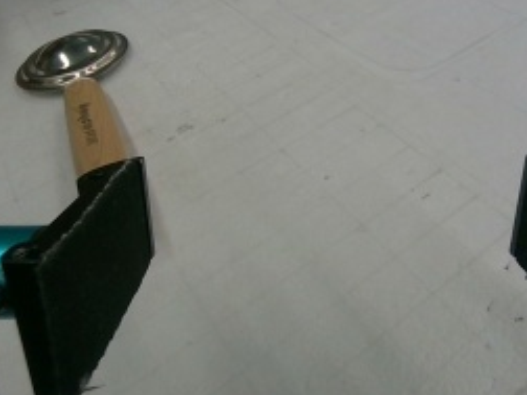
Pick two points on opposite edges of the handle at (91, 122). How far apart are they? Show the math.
Physical span ≈ 2.2 cm
Edges: (67, 131), (111, 116)
Span in pixels = √((111 − 67)² + (131 − 116)²) = 46 px
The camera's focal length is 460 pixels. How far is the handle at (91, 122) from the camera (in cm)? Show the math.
Distance = focal length × physical span / span in pixels = 460 × 2.2 / 46 = 22.0 cm
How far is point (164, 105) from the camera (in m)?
0.259
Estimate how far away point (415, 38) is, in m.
0.277
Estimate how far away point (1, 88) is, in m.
0.289
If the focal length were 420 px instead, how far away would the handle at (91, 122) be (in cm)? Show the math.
Distance = focal length × physical span / span in pixels = 420 × 2.2 / 46 = 20.1 cm
